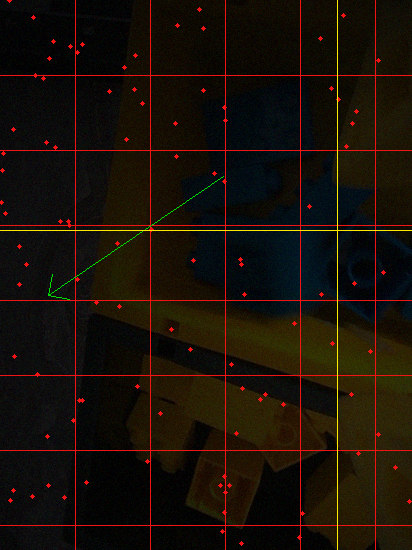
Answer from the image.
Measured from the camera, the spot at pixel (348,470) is 20.1cm away.
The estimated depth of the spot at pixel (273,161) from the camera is 19.4cm.
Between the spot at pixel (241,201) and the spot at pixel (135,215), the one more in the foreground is the spot at pixel (135,215).
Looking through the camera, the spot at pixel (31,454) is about 29.4cm away.
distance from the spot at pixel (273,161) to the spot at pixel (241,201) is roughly 2.4cm
